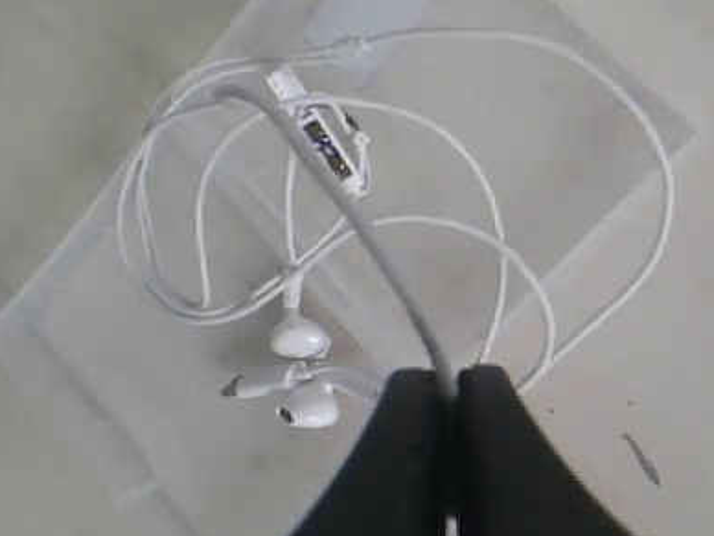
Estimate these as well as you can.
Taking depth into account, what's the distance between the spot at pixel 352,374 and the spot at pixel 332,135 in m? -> ~0.066 m
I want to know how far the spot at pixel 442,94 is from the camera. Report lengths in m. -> ~0.234 m
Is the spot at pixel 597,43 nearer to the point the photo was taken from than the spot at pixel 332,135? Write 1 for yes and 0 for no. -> 1
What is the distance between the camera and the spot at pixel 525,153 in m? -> ~0.226 m
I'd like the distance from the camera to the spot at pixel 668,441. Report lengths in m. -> ~0.221 m
